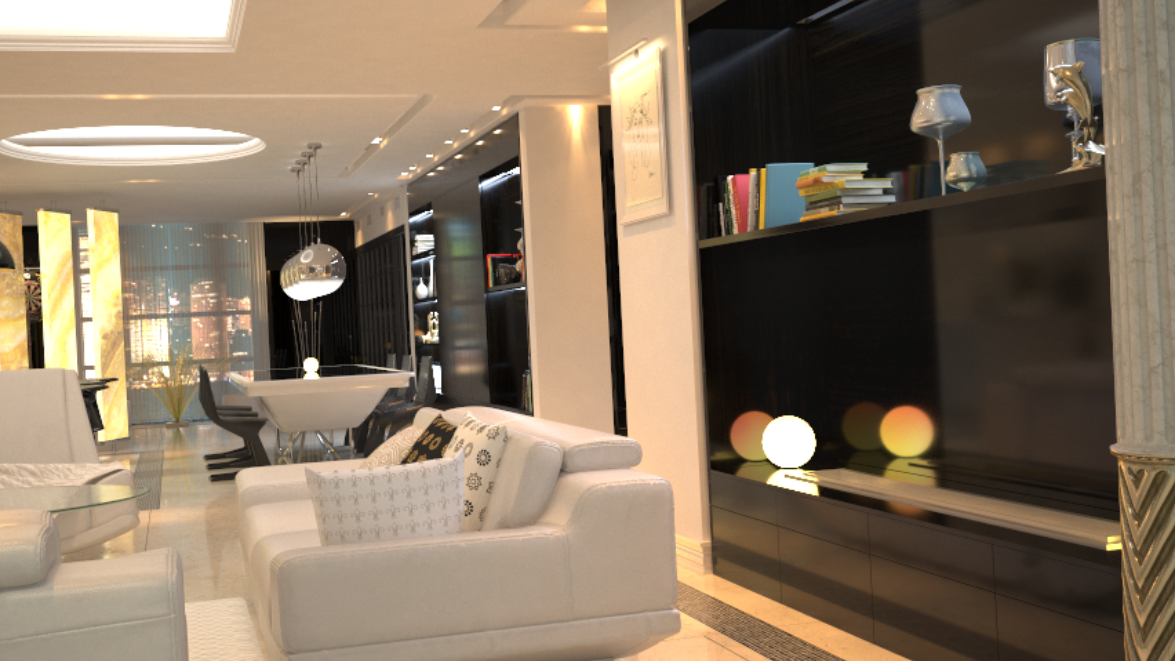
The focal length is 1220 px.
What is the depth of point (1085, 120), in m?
3.081
